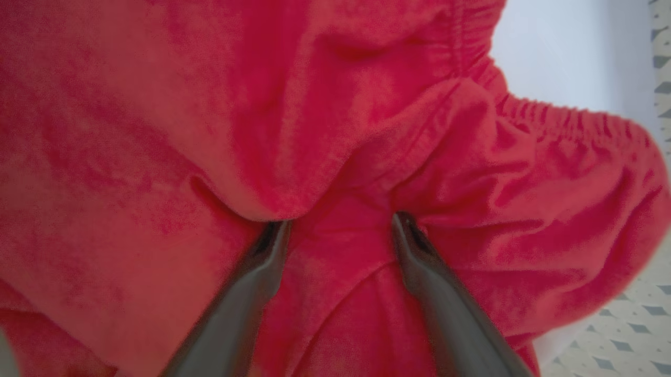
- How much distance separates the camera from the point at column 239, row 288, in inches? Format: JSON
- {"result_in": 2.7}
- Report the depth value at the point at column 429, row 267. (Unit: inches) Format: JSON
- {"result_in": 3.0}
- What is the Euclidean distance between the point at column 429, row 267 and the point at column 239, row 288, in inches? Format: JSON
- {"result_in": 2.1}
